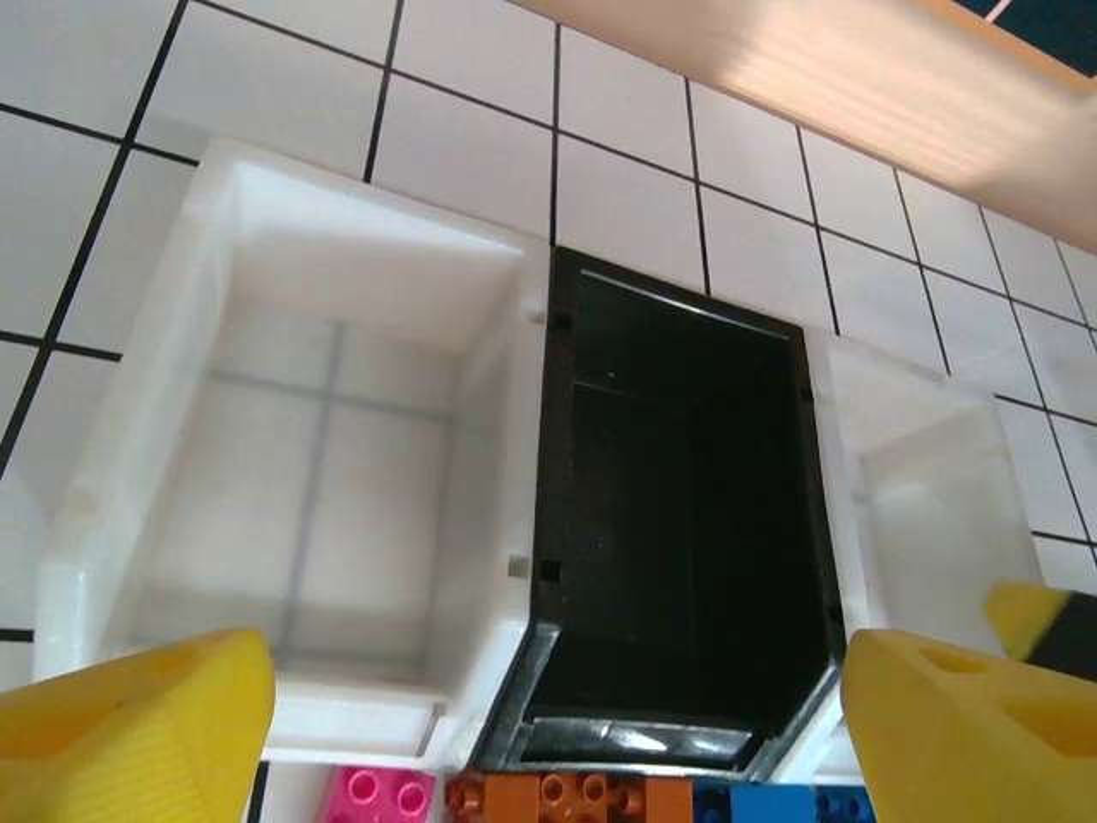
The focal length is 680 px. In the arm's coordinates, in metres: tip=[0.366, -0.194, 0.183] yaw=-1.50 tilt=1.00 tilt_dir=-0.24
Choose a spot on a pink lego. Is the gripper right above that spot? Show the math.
Pink lego: pixel (364, 792)
Where the gripper would land: (364, 710)
Offset right in the image ~ 0.007 m
Offset up in the image ~ -0.023 m
Image right, in the arm's axes = (cos(yaw), sin(yaw)) = (cos(-1.50), sin(-1.50)) = (0.071, -0.997)
Image up, in the arm's axes = (-sin(yaw), cos(yaw)) = (0.997, 0.071)
Move = offset right * image right + offset up * image up = 0.007 * (0.071, -0.997) + (-0.023) * (0.997, 0.071) = (-0.022, -0.009) m
Target = tip + move = (0.366, -0.194) + (-0.022, -0.009) = (0.344, -0.203) m
Length of the move = sqrt((-0.022)**2 + (-0.009)**2) = 0.024 m
Lined up (within 0.02 m)? 0.024 >= 0.02, so no
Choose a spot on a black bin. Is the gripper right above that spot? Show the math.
Black bin: pixel (683, 647)
Where the gripper would land: (364, 710)
Offset right in the image ~ 0.141 m
Offset up in the image ~ 0.030 m
Image right, in the arm's axes = (cos(yaw), sin(yaw)) = (cos(-1.50), sin(-1.50)) = (0.071, -0.997)
Image up, in the arm's axes = (-sin(yaw), cos(yaw)) = (0.997, 0.071)
Move = offset right * image right + offset up * image up = 0.141 * (0.071, -0.997) + 0.030 * (0.997, 0.071) = (0.040, -0.138) m
Target = tip + move = (0.366, -0.194) + (0.040, -0.138) = (0.406, -0.332) m
Length of the move = sqrt(0.040**2 + (-0.138)**2) = 0.144 m
Lined up (within 0.02 m)? 0.144 >= 0.02, so no
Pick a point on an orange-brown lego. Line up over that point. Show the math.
Orange-brown lego: pixel (554, 796)
Where the gripper would land: (364, 710)
Offset right in the image ~ 0.072 m
Offset up in the image ~ -0.025 m
Image right, in the arm's axes = (cos(yaw), sin(yaw)) = (cos(-1.50), sin(-1.50)) = (0.071, -0.997)
Image up, in the arm's axes = (-sin(yaw), cos(yaw)) = (0.997, 0.071)
Move = offset right * image right + offset up * image up = 0.072 * (0.071, -0.997) + (-0.025) * (0.997, 0.071) = (-0.020, -0.074) m
Target = tip + move = (0.366, -0.194) + (-0.020, -0.074) = (0.346, -0.268) m
Length of the move = sqrt((-0.020)**2 + (-0.074)**2) = 0.077 m
Lined up already (within 0.02 m)? 0.077 >= 0.02, so no
